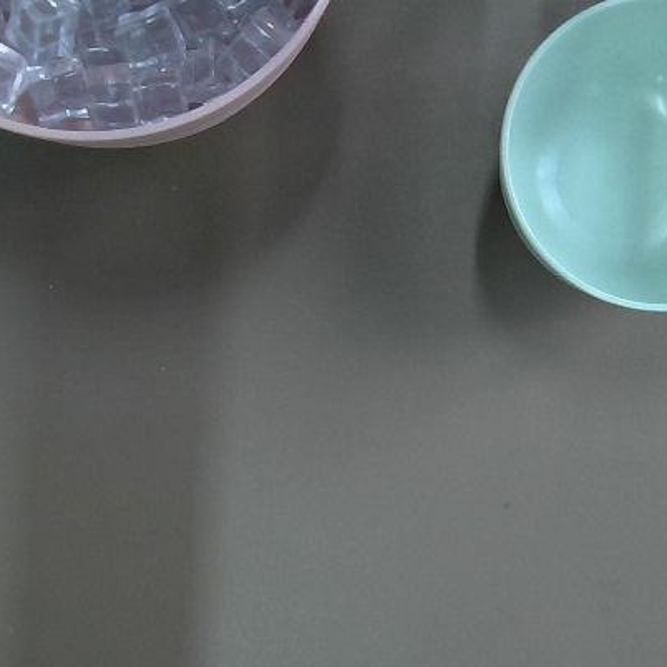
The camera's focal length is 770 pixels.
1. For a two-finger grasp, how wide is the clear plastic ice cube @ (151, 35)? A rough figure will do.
~26 millimeters
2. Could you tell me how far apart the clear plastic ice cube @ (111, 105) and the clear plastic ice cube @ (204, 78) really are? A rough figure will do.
~40 millimeters
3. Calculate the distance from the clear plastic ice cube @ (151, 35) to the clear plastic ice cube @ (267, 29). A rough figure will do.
~49 millimeters
